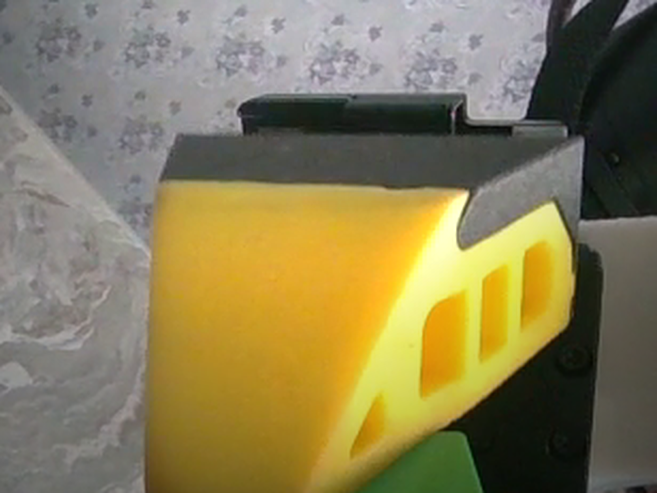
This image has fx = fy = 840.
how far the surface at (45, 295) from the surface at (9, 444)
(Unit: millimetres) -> 136 mm.
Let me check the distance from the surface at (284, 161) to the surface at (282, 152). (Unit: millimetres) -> 4 mm.
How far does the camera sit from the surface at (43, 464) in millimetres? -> 549 mm.
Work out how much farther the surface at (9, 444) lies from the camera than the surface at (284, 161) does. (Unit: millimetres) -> 441 mm.
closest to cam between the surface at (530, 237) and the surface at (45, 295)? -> The surface at (530, 237).
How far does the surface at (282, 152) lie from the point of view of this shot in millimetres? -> 98 mm.
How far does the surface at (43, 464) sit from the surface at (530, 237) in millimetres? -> 518 mm.
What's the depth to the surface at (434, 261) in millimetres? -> 81 mm.
